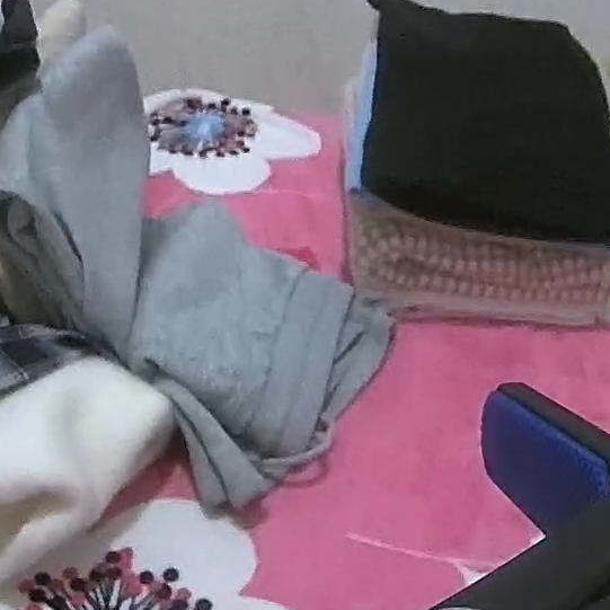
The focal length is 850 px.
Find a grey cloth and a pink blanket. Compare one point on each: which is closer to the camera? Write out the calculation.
Grey cloth: pixel (261, 350), depth ≈ 64.8 cm
Pink blanket: pixel (398, 518), depth ≈ 53.5 cm
Comparison: 53.5 < 64.8
Answer: pink blanket
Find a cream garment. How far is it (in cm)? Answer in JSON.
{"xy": [28, 471], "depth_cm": 48.7}
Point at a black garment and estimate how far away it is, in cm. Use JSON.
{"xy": [492, 131], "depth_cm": 70.6}
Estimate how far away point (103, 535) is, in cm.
53.1
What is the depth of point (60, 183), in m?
0.620
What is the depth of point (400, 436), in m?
0.596
